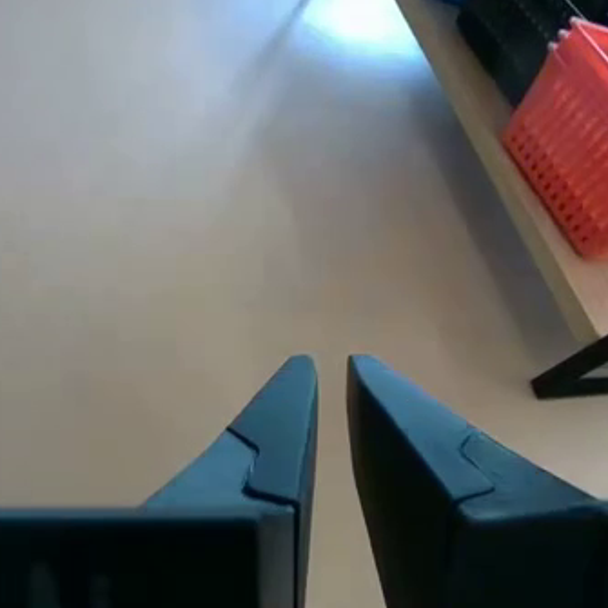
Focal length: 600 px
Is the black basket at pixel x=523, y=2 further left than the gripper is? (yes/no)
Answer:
no
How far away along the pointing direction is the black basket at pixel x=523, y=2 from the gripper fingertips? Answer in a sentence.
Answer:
Looking down the gripper's axis, the fingertips are behind the black basket at pixel x=523, y=2 by 28.1 cm.
